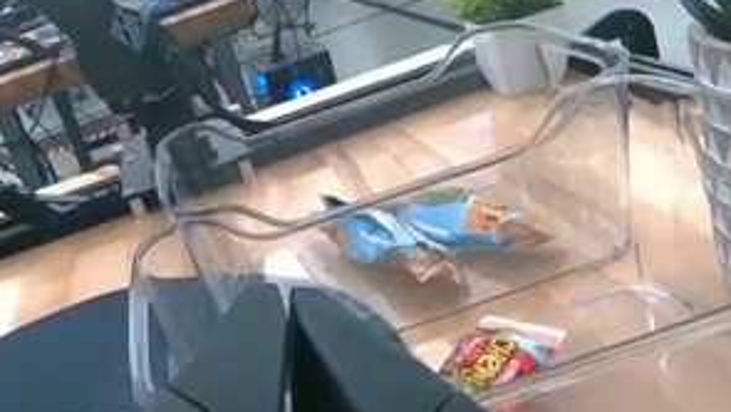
How far back from the lens is the spot at (6, 346), in meters?
=> 0.544 meters
How far is the spot at (330, 90) from where the picture was taken, in meters?
=> 0.890 meters
Which one is more in the foreground, the spot at (680, 219) or the spot at (568, 358)?
=> the spot at (568, 358)
Guess how far the spot at (712, 351) is from the lens. [meters]
=> 0.379 meters
closer to camera: the spot at (420, 373) or the spot at (640, 304)?
=> the spot at (420, 373)
What's the straight distance from the spot at (330, 90) over to the spot at (712, 351), in meters?
=> 0.576 meters
Between the spot at (420, 373) and the spot at (568, 358), how far is it, in meters?
=> 0.329 meters
